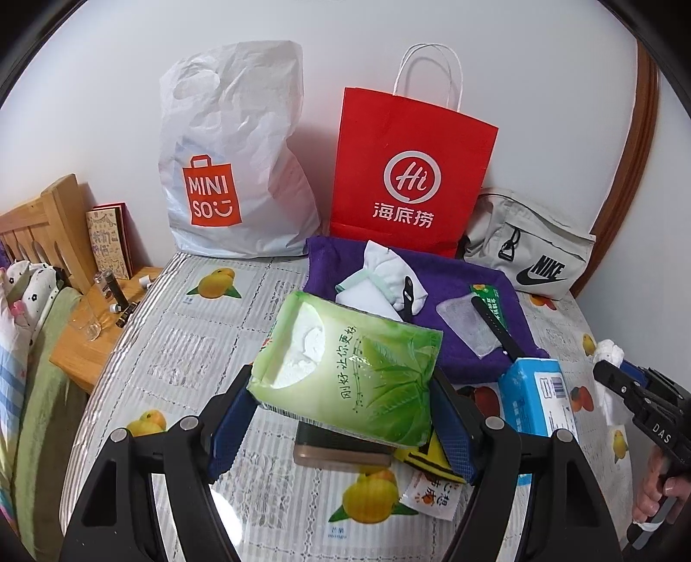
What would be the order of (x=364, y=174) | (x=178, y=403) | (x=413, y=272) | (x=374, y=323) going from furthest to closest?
(x=413, y=272), (x=364, y=174), (x=178, y=403), (x=374, y=323)

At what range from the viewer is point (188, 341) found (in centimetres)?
29.3

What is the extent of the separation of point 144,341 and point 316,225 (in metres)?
0.321

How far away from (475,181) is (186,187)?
41.9 cm

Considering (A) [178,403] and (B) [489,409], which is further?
(B) [489,409]

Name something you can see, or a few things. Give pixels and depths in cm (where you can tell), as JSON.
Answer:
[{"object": "tabletop", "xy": [181, 346], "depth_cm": 28.6}, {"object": "wooden bed headboard", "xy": [39, 225]}, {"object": "red paper bag", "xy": [410, 173], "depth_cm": 34.3}, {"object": "green tissue pack", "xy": [350, 368], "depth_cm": 9.5}, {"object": "white plastic bag", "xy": [233, 151], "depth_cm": 25.7}]

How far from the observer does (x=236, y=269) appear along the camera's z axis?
38.7 centimetres

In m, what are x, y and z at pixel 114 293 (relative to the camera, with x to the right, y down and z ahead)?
(-0.538, -0.016, 0.458)

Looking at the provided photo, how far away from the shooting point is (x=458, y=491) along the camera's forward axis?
0.207m

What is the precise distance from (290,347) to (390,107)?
1.108 feet

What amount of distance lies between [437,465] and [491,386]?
14.7cm

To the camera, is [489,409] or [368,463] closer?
[368,463]

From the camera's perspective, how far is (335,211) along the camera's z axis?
409mm

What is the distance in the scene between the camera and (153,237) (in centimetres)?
55.9

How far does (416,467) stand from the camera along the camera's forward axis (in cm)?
21.9

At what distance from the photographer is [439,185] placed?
350mm

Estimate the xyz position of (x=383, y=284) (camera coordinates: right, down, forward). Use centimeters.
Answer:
(5.7, -2.2, 36.2)

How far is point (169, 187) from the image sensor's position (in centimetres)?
31.0
